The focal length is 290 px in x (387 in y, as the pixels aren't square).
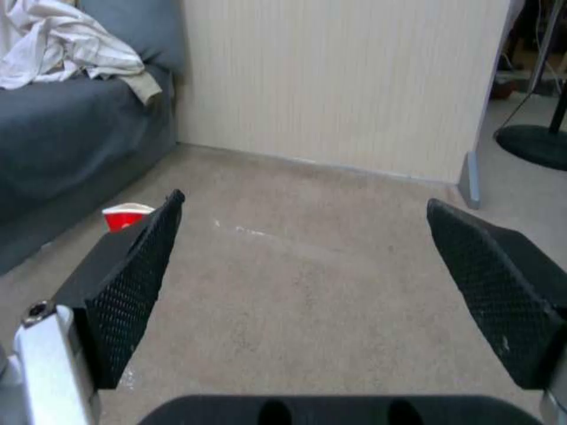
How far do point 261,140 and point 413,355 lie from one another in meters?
0.847

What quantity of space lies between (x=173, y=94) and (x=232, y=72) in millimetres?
255

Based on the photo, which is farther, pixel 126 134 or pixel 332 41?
pixel 332 41

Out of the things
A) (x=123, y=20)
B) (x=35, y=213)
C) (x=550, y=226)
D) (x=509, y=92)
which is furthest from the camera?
(x=509, y=92)

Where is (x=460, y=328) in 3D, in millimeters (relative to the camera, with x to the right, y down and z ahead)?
(381, 186, 614)

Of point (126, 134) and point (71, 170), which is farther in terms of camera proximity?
point (126, 134)

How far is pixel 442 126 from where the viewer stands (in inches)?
40.20

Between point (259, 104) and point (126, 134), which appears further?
point (259, 104)

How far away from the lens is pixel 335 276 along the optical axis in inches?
28.36

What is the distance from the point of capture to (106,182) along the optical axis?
0.918m

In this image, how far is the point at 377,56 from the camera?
0.990m

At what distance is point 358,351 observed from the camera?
57.0 centimetres

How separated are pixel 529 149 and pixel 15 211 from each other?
72.75 inches

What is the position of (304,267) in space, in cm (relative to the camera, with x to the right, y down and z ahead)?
(5.2, 10.5, 74.3)

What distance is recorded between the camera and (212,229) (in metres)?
0.850

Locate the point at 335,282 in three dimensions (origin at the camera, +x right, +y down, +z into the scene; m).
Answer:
(0.126, 0.127, 0.707)

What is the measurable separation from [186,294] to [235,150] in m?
0.673

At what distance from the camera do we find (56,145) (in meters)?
0.729

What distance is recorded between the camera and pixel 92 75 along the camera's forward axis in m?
0.888

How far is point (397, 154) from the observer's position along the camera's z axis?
1.091 meters

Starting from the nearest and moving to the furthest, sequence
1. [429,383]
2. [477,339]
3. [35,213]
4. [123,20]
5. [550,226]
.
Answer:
[429,383], [477,339], [35,213], [550,226], [123,20]

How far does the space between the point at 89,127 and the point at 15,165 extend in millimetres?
193

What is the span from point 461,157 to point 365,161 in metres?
0.338
